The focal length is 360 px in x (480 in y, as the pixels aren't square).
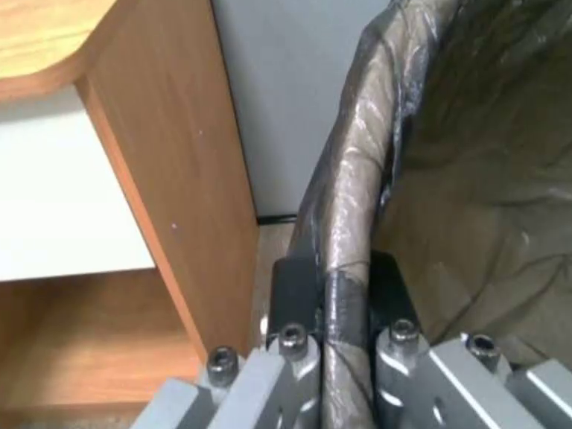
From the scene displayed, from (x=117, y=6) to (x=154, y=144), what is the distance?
9.1 cm

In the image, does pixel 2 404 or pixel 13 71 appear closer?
pixel 13 71

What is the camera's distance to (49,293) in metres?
0.68

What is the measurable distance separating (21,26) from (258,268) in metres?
0.49

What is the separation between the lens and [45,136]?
0.956 feet

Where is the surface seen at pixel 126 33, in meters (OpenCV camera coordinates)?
(-0.136, -0.116, 0.317)

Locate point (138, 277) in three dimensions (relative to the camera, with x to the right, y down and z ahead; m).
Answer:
(-0.268, 0.087, 0.667)

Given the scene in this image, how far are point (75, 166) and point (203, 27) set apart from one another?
0.26 metres

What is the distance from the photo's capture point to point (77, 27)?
0.28 m

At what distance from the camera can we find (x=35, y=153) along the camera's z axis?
0.30m

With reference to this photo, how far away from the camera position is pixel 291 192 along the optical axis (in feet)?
2.35

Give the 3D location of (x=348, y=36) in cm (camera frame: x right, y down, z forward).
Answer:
(9.1, -19.2, 53.2)

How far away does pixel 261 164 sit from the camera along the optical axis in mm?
687

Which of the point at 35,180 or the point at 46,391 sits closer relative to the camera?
the point at 35,180

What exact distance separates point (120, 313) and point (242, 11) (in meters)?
0.42

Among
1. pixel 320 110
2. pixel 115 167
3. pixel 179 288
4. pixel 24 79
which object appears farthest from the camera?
pixel 320 110

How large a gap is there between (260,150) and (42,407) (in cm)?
46.2

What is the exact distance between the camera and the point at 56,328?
2.061 ft

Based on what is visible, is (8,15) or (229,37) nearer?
(8,15)

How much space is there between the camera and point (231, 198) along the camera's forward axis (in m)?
0.59

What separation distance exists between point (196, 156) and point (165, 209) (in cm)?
10.3

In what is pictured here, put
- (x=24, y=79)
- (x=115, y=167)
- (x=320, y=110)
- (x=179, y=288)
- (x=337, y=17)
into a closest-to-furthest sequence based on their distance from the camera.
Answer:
(x=24, y=79), (x=115, y=167), (x=179, y=288), (x=337, y=17), (x=320, y=110)

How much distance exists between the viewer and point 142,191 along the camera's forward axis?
325 mm
